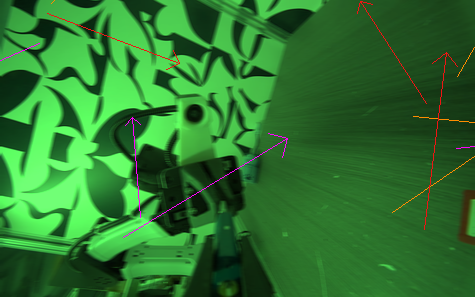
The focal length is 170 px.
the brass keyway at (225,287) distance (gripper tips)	1.3in
